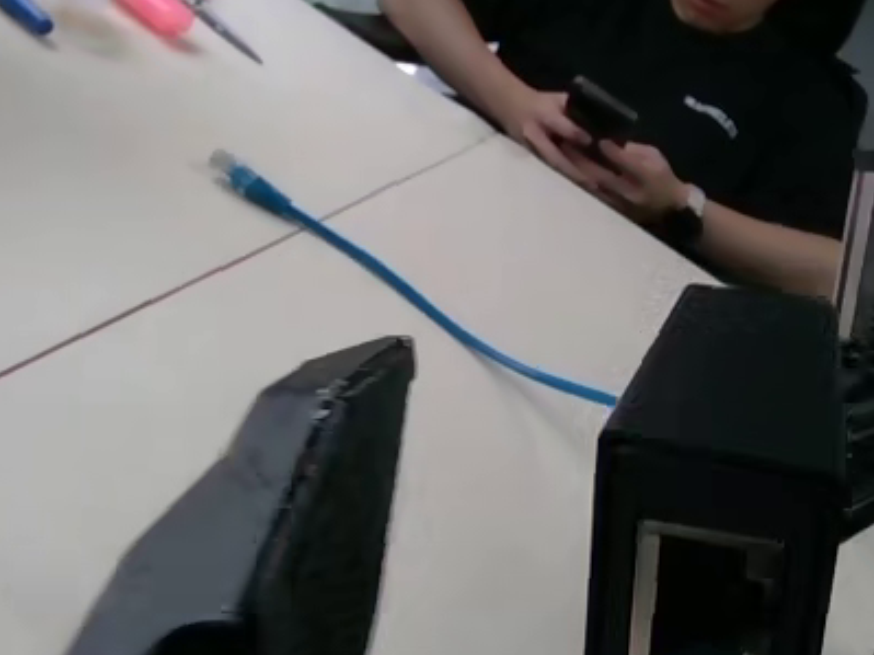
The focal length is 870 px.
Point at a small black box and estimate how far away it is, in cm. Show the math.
Pixel: (719, 463)
Edges: (591, 551), (834, 567)
Size in pixels = sqrt((834 - 591)^2 + (567 - 551)^2) = 244 px
Real size ≈ 2.4 cm
Distance from the camera = focal length * real size / size in pixels = 870 * 2.4 / 244 = 8.6 cm
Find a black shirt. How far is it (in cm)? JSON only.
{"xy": [754, 117], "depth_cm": 104.6}
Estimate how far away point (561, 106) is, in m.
0.890
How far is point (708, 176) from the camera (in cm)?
103.2
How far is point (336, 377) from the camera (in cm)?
8.4
